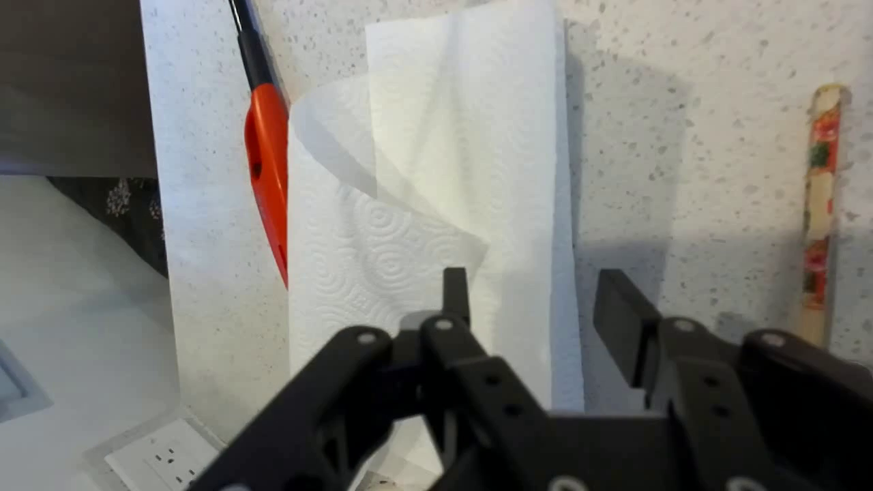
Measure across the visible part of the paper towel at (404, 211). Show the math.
True span ≈ 13.5 cm
Edge pixels: (289, 218), (568, 203)
Span in the image = √((568 − 289)² + (218 − 203)²) = 279 px
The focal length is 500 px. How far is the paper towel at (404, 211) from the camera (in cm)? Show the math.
Distance = focal length × true span ÷ span in the image = 500 × 13.5 ÷ 279 = 24.2 cm
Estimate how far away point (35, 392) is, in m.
0.59
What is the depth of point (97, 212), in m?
0.98
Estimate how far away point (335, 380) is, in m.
0.10
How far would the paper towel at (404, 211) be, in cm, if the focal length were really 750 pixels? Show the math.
Distance = focal length × true span ÷ span in the image = 750 × 13.5 ÷ 279 = 36.3 cm
